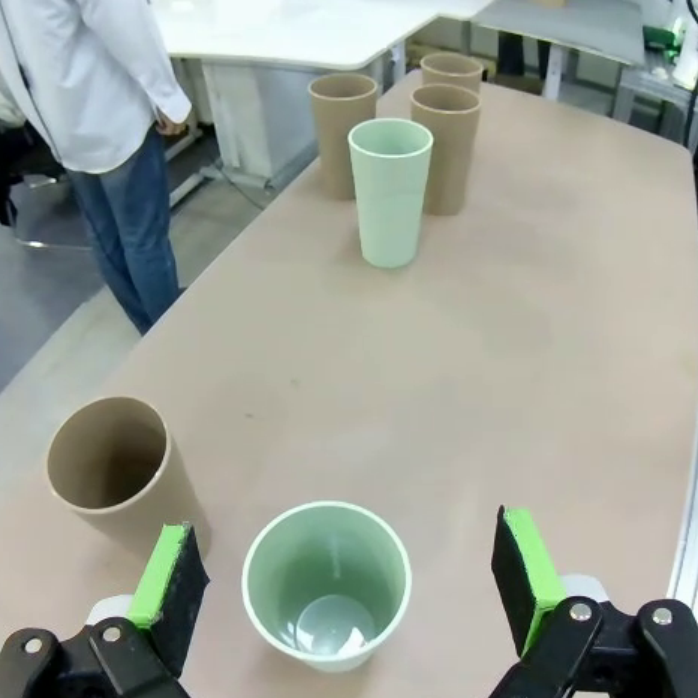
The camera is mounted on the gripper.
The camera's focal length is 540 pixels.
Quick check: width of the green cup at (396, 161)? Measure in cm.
7.5
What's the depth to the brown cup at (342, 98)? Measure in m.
0.655
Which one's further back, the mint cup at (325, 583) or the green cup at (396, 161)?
green cup
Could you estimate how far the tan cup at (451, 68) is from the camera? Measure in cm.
68.7
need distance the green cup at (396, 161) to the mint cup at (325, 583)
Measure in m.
0.393
